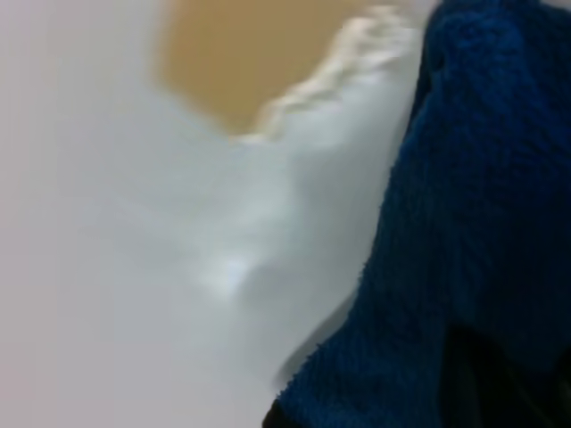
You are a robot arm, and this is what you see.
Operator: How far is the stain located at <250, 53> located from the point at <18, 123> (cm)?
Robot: 6.1 cm
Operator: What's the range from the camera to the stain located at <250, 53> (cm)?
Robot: 12.0 cm
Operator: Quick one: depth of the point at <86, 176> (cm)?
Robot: 13.8 cm
